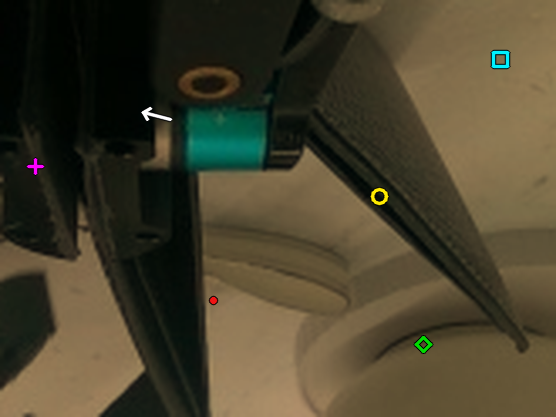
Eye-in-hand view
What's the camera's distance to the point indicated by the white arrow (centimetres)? About 8.0 cm.
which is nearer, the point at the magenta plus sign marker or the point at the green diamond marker The point at the magenta plus sign marker.
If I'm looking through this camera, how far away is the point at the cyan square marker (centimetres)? About 21.2 cm.
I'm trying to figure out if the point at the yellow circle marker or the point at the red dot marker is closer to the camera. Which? The point at the yellow circle marker.
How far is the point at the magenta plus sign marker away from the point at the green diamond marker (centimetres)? About 21.6 cm.
